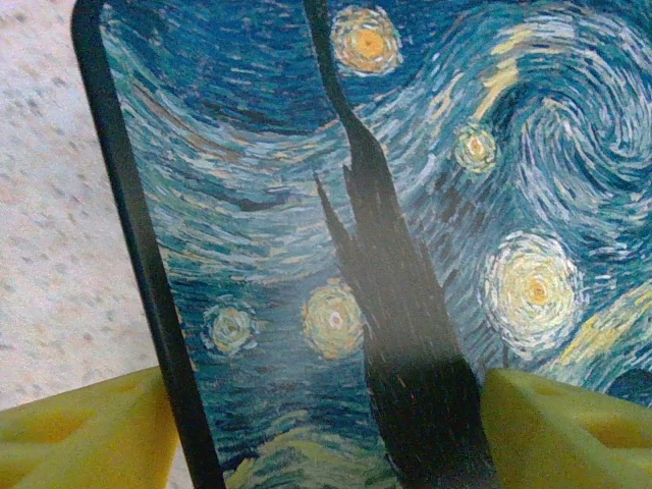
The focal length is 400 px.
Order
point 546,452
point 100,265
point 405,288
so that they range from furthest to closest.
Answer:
point 100,265
point 405,288
point 546,452

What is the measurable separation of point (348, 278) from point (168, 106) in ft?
0.165

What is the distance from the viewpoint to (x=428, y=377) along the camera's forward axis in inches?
3.58

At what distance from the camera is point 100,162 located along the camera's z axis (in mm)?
148

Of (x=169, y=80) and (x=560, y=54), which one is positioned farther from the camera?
(x=560, y=54)

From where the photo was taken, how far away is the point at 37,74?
0.475ft

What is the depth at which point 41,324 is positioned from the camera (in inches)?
5.46

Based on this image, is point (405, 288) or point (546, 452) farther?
point (405, 288)

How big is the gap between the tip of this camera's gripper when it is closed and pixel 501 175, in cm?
6.7

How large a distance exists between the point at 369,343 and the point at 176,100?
6.4 cm

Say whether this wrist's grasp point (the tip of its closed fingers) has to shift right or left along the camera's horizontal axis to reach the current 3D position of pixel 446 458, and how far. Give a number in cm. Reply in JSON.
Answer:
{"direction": "right", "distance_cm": 2.7}

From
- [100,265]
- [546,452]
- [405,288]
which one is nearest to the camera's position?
[546,452]

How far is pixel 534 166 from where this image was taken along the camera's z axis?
0.102m

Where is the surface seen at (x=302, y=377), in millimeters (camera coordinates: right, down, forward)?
(-5, 28, 83)

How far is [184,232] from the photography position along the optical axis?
76mm

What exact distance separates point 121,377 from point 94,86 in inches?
2.29

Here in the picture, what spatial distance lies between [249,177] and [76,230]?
0.325 ft

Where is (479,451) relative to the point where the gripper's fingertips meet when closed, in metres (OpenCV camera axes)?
(0.035, 0.015, 0.001)

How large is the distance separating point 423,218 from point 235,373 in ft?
0.174

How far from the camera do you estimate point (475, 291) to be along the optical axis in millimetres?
95

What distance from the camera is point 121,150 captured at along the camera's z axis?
0.239 ft

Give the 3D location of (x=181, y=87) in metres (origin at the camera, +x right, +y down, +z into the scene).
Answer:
(-0.028, -0.031, 0.077)

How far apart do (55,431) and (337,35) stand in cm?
9.7

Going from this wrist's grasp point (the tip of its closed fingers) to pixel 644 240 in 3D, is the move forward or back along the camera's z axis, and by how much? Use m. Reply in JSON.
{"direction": "forward", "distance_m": 0.018}

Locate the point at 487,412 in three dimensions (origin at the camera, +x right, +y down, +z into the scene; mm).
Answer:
(37, 38, 90)

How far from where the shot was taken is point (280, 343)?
0.268 ft

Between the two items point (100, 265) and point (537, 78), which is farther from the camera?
point (100, 265)
